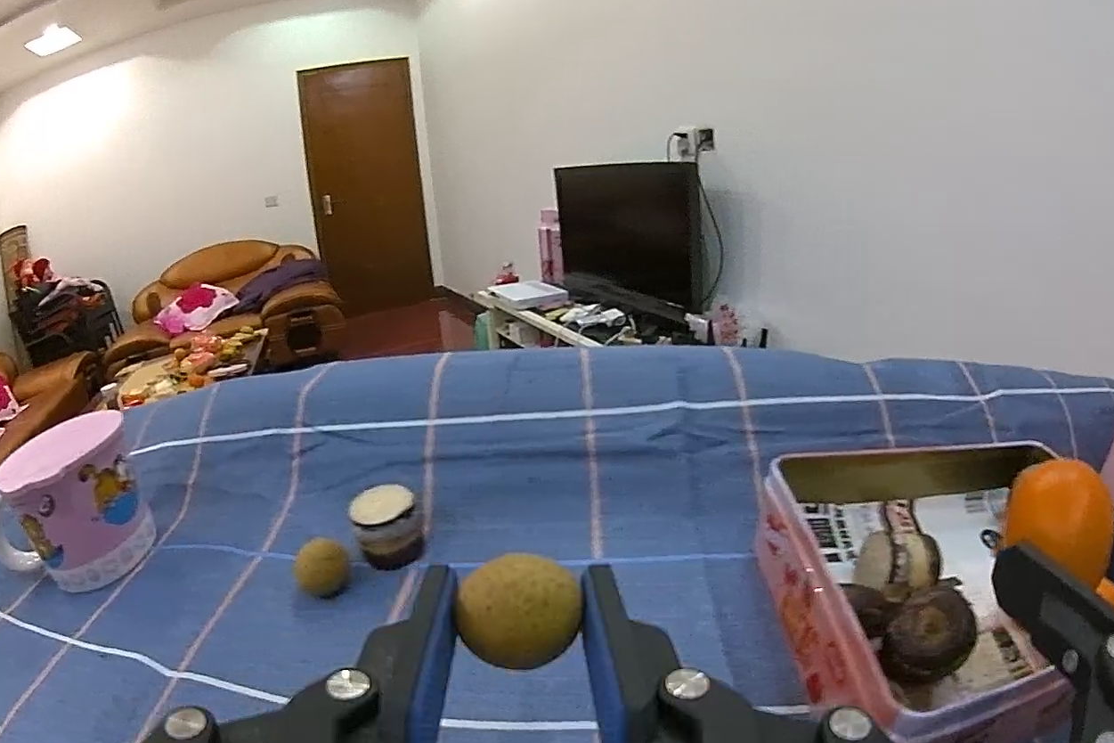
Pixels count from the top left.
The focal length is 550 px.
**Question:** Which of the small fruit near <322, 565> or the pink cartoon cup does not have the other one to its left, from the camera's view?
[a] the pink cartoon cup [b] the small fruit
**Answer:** [a]

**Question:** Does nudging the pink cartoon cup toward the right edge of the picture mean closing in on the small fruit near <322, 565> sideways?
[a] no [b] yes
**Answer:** [b]

